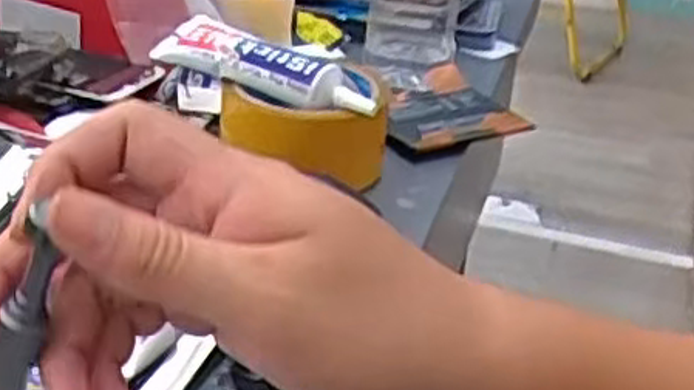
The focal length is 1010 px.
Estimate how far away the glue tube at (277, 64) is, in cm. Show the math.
Edge pixels: (167, 36), (376, 106)
Actual size ~ 12.3 cm
Apparent size = sqrt((376 - 167)**2 + (106 - 36)**2) = 220 px
Depth = focal length * actual size / apparent size = 1010 * 12.3 / 220 = 56.5 cm
